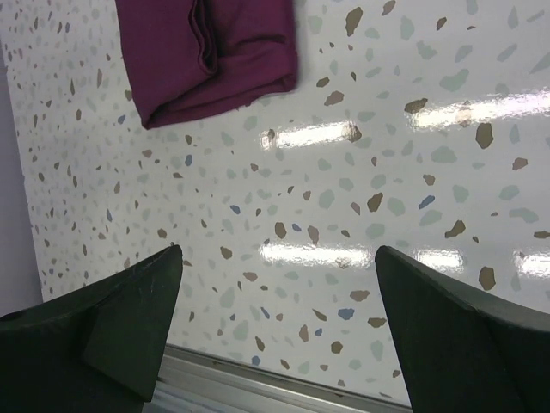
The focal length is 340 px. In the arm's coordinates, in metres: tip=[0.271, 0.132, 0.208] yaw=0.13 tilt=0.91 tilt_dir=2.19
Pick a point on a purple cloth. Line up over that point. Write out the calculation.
Purple cloth: pixel (203, 58)
Spot straight below the gripper: (387, 212)
Error right in the image ≈ -0.178 m
Error up in the image ≈ 0.153 m
Image right, in the arm's axes = (cos(yaw), sin(yaw)) = (cos(0.13), sin(0.13)) = (0.992, 0.130)
Image up, in the arm's axes = (-sin(yaw), cos(yaw)) = (-0.130, 0.992)
Move = error right × image right + error up × image up = -0.178 × (0.992, 0.130) + 0.153 × (-0.130, 0.992) = (-0.196, 0.129) m
New position = tip + move = (0.271, 0.132) + (-0.196, 0.129) = (0.075, 0.261) m
Length of the move = √((-0.196)² + 0.129²) = 0.235 m
Lined up to begin with (within 0.02 m)? 0.235 ≥ 0.02, so no
